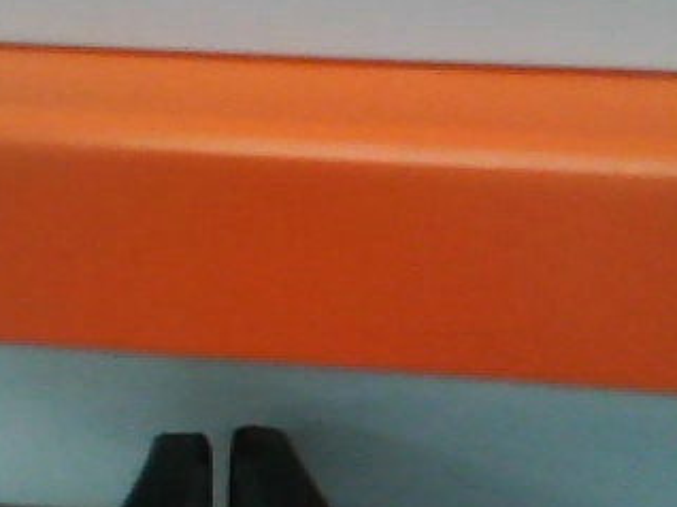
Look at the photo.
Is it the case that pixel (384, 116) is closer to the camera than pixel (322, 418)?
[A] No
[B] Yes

B

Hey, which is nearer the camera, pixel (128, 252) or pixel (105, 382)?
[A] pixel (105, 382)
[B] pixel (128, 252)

B

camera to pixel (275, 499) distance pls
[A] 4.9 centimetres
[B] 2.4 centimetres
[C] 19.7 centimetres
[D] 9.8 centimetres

D

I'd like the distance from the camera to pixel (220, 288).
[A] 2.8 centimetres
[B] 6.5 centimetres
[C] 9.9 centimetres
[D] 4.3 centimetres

C

